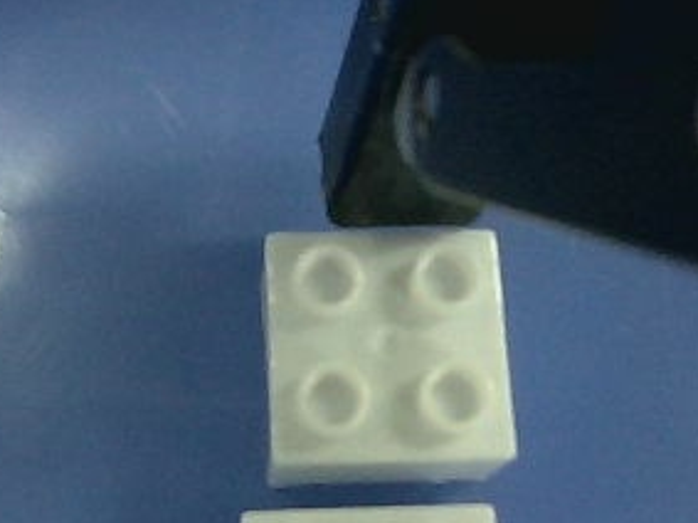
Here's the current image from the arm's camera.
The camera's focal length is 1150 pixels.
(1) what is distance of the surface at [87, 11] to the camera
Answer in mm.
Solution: It's 188mm away.
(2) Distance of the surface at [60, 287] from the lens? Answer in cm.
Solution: It's 17.3cm away.
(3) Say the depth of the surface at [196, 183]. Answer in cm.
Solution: Close to 18.0cm.
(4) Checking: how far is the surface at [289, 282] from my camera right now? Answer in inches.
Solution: Close to 6.1in.
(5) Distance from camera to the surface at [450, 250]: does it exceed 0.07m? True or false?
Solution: true
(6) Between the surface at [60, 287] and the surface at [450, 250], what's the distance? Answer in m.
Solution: Somewhere around 0.060m.
